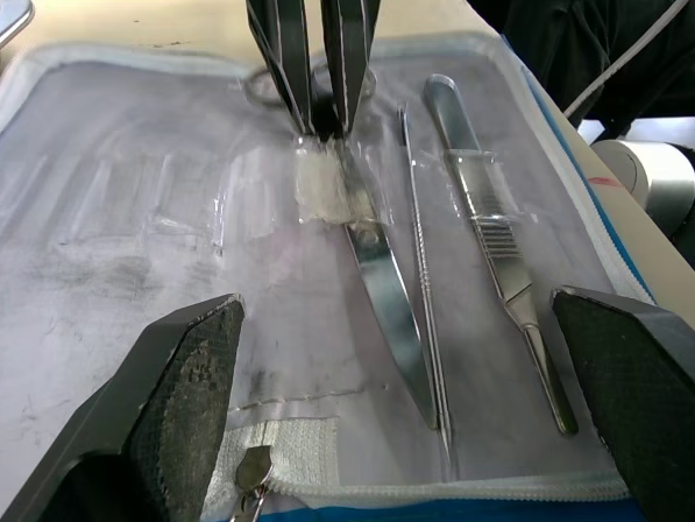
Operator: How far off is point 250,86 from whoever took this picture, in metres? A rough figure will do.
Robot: 0.17m
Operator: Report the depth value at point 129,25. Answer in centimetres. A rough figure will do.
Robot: 21cm
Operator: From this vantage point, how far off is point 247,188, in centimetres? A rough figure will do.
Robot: 13cm
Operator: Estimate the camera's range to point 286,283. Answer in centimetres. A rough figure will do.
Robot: 11cm
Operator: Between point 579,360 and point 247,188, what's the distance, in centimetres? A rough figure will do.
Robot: 9cm
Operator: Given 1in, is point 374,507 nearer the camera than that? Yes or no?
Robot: no
